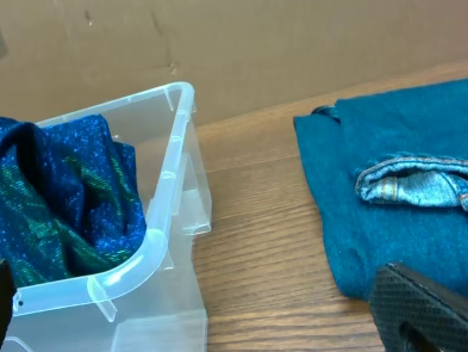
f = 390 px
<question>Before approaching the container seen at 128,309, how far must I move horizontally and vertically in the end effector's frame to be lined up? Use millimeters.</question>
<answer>It's 33 millimeters left and 88 millimeters down.</answer>
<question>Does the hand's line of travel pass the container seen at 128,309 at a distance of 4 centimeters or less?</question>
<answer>no</answer>
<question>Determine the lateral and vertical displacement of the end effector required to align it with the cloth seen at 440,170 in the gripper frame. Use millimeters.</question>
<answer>Shift 178 millimeters right and 64 millimeters down.</answer>
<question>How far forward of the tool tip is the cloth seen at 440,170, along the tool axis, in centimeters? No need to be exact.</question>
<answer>The cloth seen at 440,170: 17 centimeters.</answer>
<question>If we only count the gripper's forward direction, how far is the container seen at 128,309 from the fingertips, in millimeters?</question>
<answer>Approximately 69 millimeters.</answer>
